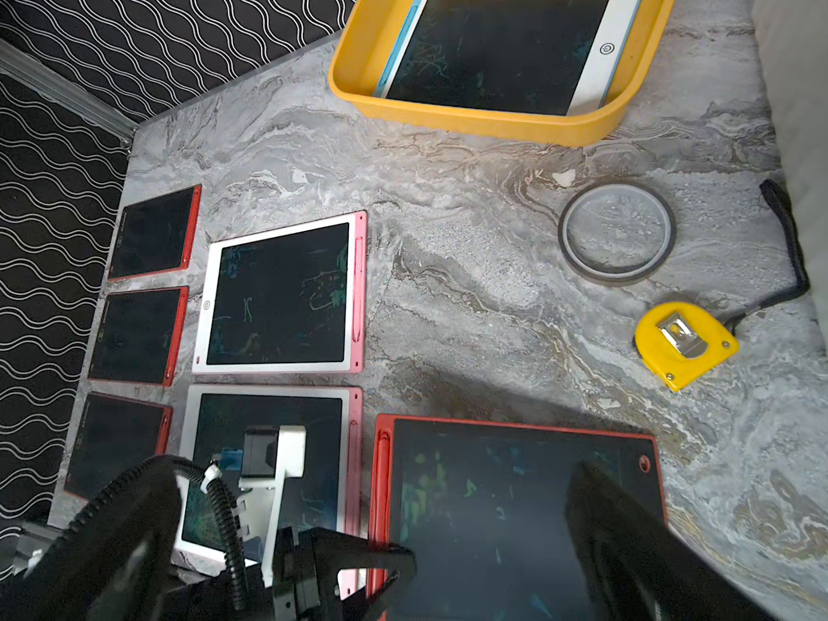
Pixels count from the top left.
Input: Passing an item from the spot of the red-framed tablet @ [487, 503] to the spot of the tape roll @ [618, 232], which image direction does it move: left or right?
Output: right
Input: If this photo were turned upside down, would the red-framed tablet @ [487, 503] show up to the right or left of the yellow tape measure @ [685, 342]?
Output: right
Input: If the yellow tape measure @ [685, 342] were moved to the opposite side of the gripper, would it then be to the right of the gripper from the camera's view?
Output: no
